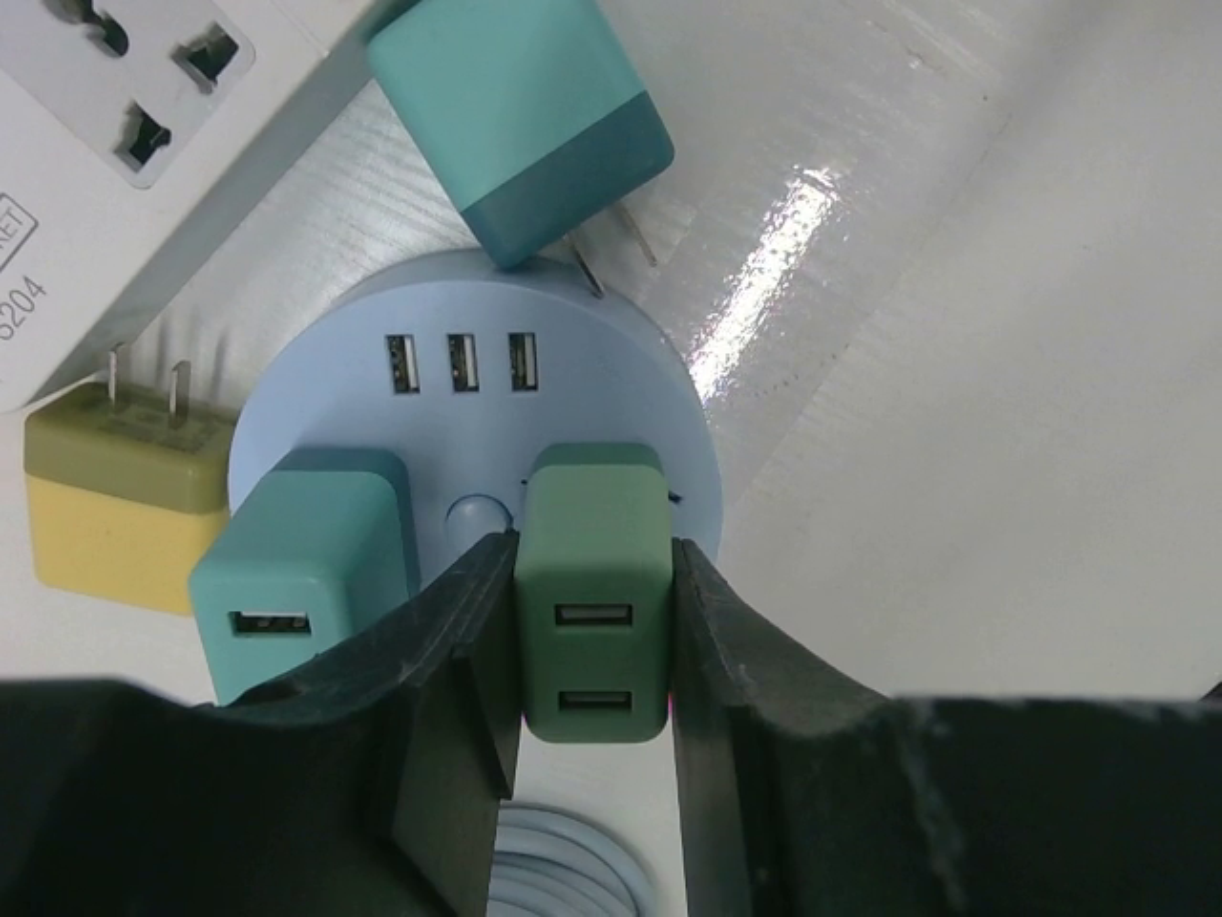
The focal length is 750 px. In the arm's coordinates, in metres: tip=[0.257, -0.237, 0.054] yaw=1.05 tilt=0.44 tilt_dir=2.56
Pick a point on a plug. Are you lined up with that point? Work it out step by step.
Plug: at (596, 564)
Going straight down, the gripper lands at: (596, 546)
Offset right in the image ≈ 0.001 m
Offset up in the image ≈ 0.014 m, ignoring height (the point only appears below the landing spot because of the viewpoint)
Image right, in the arm's axes = (cos(yaw), sin(yaw)) = (cos(1.05), sin(1.05)) = (0.498, 0.867)
Image up, in the arm's axes = (-sin(yaw), cos(yaw)) = (-0.867, 0.498)
Move = offset right * image right + offset up * image up = 0.001 * (0.498, 0.867) + 0.014 * (-0.867, 0.498) = (-0.012, 0.008) m
New position = tip + move = (0.257, -0.237) + (-0.012, 0.008) = (0.245, -0.229) m
Distance to move = sqrt((-0.012)^2 + 0.008^2) = 0.014 m
Lined up (within 0.02 m)? 0.014 < 0.02, so yes
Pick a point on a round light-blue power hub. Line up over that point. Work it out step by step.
Round light-blue power hub: at (455, 363)
Going straight down, the gripper lands at: (596, 546)
Offset right in the image ≈ -0.027 m
Offset up in the image ≈ 0.034 m
Image right, in the arm's axes = (cos(yaw), sin(yaw)) = (cos(1.05), sin(1.05)) = (0.498, 0.867)
Image up, in the arm's axes = (-sin(yaw), cos(yaw)) = (-0.867, 0.498)
Move = offset right * image right + offset up * image up = -0.027 * (0.498, 0.867) + 0.034 * (-0.867, 0.498) = (-0.043, -0.006) m
New position = tip + move = (0.257, -0.237) + (-0.043, -0.006) = (0.214, -0.243) m
Distance to move = sqrt((-0.043)^2 + (-0.006)^2) = 0.043 m
Lined up before moving (within 0.02 m)? 0.043 >= 0.02, so no
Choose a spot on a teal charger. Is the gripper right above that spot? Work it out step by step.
Teal charger: at (312, 562)
Going straight down, the gripper lands at: (596, 546)
Offset right in the image ≈ -0.047 m
Offset up in the image ≈ 0.011 m, ignoring height (the point only appears below the landing spot because of the viewpoint)
Image right, in the arm's axes = (cos(yaw), sin(yaw)) = (cos(1.05), sin(1.05)) = (0.498, 0.867)
Image up, in the arm's axes = (-sin(yaw), cos(yaw)) = (-0.867, 0.498)
Move = offset right * image right + offset up * image up = -0.047 * (0.498, 0.867) + 0.011 * (-0.867, 0.498) = (-0.033, -0.035) m
New position = tip + move = (0.257, -0.237) + (-0.033, -0.035) = (0.224, -0.272) m
Distance to move = sqrt((-0.033)^2 + (-0.035)^2) = 0.048 m
Lined up (within 0.02 m)? 0.048 >= 0.02, so no
